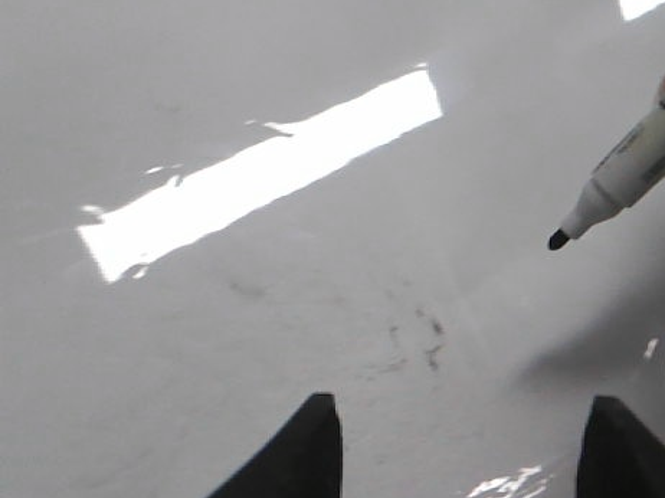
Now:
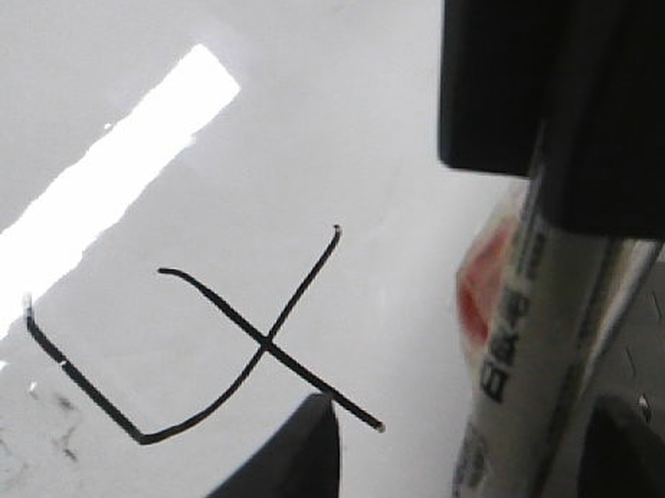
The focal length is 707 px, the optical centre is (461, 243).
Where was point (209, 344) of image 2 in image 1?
[534, 327]
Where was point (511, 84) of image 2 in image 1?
moved
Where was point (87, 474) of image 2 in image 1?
[434, 385]
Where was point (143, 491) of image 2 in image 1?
[466, 414]
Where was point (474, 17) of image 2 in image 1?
moved
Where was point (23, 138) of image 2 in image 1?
[452, 129]
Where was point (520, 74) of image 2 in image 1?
moved
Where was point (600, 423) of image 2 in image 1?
on the gripper
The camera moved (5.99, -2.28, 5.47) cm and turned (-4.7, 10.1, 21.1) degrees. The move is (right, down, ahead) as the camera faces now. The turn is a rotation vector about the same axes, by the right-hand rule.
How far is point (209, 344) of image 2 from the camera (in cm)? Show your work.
Same point in image 1: (534, 327)
Lens distortion: small
With the camera's turn undone = (534, 327) rotated by (4.7, -10.1, -21.1) degrees = (426, 261)
Disparity in x = 426 - 209 = 217 px
Pixels from centre = 426 - 461 = -35 px
Depth = (focal length × move right - pixels from centre × move ahead) / disparity = (707 × 5.99 - (-35) × 5.47) / 217 = (4234.93 - (-191.45)) / 217 = 4426.38 / 217 = 20.4 cm
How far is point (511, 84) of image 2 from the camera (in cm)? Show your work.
Same point in image 1: it moved, so can't triangulate
Estimated depth ≈ 9.0 cm
